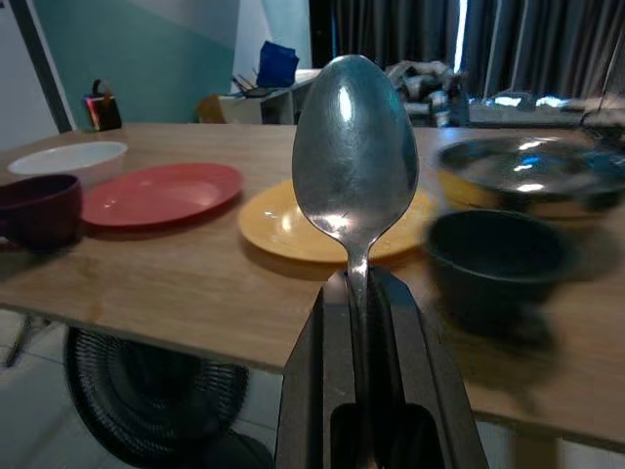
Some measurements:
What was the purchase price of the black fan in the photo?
The photo does not indicate its price.
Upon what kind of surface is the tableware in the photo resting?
The tableware is resting on a light brown table with a wood-like finish.
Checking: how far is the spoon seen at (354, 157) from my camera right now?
12.5 centimeters or so.
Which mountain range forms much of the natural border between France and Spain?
The Pyrenees form much of the natural border between France and Spain.
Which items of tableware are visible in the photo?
A spoon, plates, cups and bowls.
